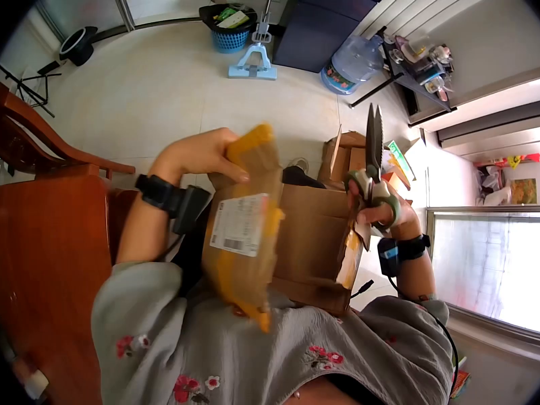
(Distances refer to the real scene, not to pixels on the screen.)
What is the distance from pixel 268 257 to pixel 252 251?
0.075 ft

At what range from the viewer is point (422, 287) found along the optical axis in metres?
0.251

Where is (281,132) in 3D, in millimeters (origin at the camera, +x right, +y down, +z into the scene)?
(64, -392, 1120)

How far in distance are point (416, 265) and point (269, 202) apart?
257 mm

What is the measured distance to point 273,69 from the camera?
1.016 metres

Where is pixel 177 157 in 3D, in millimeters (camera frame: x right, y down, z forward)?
(-116, -56, 237)

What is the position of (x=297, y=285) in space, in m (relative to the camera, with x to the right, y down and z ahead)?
(0.046, 0.141, 0.330)

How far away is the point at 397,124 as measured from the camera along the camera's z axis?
4.125 ft

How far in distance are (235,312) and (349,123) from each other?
1.234 metres

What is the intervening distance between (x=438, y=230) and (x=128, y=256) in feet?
5.686

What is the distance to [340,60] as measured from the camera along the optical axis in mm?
918

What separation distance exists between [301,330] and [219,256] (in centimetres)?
15.2

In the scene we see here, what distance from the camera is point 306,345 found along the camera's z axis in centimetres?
19.6

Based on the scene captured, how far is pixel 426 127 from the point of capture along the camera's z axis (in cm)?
132.3

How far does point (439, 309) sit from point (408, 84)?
1.077 metres

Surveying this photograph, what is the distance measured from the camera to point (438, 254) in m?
1.142

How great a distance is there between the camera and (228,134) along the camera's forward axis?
0.873ft

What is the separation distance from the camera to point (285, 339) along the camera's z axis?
7.56 inches
